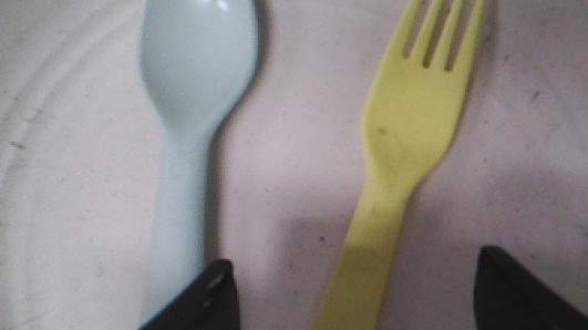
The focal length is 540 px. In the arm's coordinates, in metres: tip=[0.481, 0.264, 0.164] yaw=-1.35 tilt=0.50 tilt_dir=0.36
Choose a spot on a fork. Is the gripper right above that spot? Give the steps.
Fork: pixel (419, 86)
Going straight down, the gripper lands at: (370, 283)
Error right in the image ≈ 0.014 m
Error up in the image ≈ 0.050 m
Image right, in the arm's axes = (cos(yaw), sin(yaw)) = (cos(-1.35), sin(-1.35)) = (0.219, -0.976)
Image up, in the arm's axes = (-sin(yaw), cos(yaw)) = (0.976, 0.219)
Move = error right * image right + error up * image up = 0.014 * (0.219, -0.976) + 0.050 * (0.976, 0.219) = (0.052, -0.003) m
Target = tip + move = (0.481, 0.264) + (0.052, -0.003) = (0.533, 0.261) m
Length of the move = sqrt(0.052^2 + (-0.003)^2) = 0.052 m
Lined up (within 0.02 m)? 0.052 >= 0.02, so no
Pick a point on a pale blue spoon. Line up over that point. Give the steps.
Pale blue spoon: pixel (197, 52)
Going straight down, the gripper lands at: (370, 283)
Error right in the image ≈ -0.045 m
Error up in the image ≈ 0.061 m
Image right, in the arm's axes = (cos(yaw), sin(yaw)) = (cos(-1.35), sin(-1.35)) = (0.219, -0.976)
Image up, in the arm's axes = (-sin(yaw), cos(yaw)) = (0.976, 0.219)
Move = error right * image right + error up * image up = -0.045 * (0.219, -0.976) + 0.061 * (0.976, 0.219) = (0.050, 0.057) m
Target = tip + move = (0.481, 0.264) + (0.050, 0.057) = (0.531, 0.321) m
Length of the move = sqrt(0.050^2 + 0.057^2) = 0.076 m
Lined up before moving (within 0.02 m)? 0.076 >= 0.02, so no
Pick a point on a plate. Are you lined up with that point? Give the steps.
Plate: pixel (567, 172)
Going straight down, the gripper lands at: (370, 283)
Error right in the image ≈ 0.054 m
Error up in the image ≈ 0.028 m
Image right, in the arm's axes = (cos(yaw), sin(yaw)) = (cos(-1.35), sin(-1.35)) = (0.219, -0.976)
Image up, in the arm's axes = (-sin(yaw), cos(yaw)) = (0.976, 0.219)
Move = error right * image right + error up * image up = 0.054 * (0.219, -0.976) + 0.028 * (0.976, 0.219) = (0.039, -0.047) m
Target = tip + move = (0.481, 0.264) + (0.039, -0.047) = (0.520, 0.217) m
Length of the move = sqrt(0.039^2 + (-0.047)^2) = 0.061 m
Lined up (within 0.02 m)? 0.061 >= 0.02, so no
